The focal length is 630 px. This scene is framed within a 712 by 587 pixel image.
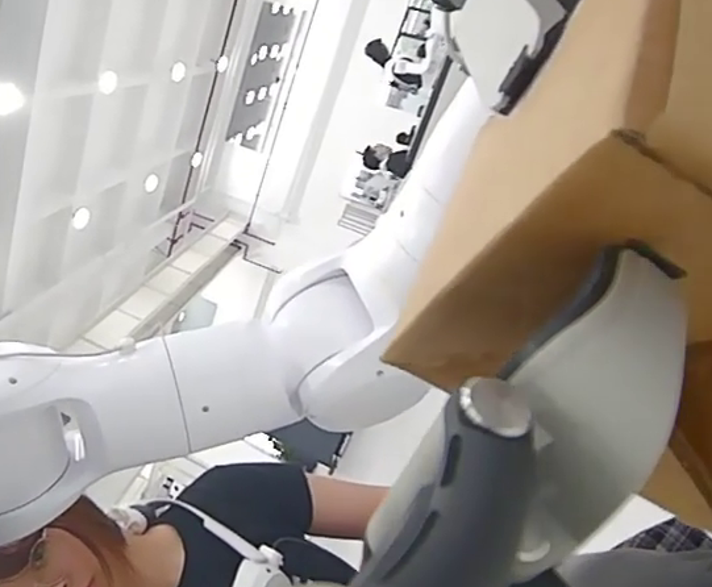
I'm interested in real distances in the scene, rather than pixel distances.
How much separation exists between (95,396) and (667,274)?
40.1 centimetres

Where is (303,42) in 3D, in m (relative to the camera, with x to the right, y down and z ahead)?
(-0.548, -2.669, 6.651)

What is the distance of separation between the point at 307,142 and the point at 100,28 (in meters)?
2.66

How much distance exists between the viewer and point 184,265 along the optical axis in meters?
6.98

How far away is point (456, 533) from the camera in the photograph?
0.08 m

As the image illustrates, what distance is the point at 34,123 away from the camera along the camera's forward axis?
4.53 m

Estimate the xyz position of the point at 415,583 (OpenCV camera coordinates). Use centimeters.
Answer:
(0.6, 3.0, 7.3)

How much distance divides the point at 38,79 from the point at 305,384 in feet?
16.00

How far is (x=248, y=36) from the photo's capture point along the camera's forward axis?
676.8cm

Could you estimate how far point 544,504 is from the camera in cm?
9.1

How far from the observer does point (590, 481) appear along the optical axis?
0.09 m

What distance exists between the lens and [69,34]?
4.54 meters

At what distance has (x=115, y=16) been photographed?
4948 mm

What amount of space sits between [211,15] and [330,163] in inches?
81.10

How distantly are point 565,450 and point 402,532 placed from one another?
0.02 metres

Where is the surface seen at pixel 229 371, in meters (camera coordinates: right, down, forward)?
(-0.092, 0.058, 0.456)

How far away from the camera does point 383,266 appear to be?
0.43 metres

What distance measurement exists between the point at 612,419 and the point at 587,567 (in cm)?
63.4
